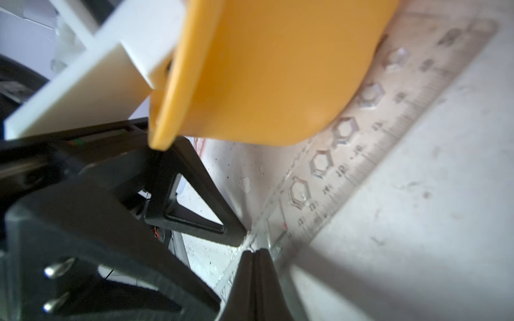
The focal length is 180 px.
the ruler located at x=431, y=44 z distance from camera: 5.7cm.
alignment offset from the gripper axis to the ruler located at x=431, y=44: 5.5cm to the right / 9.2cm up.
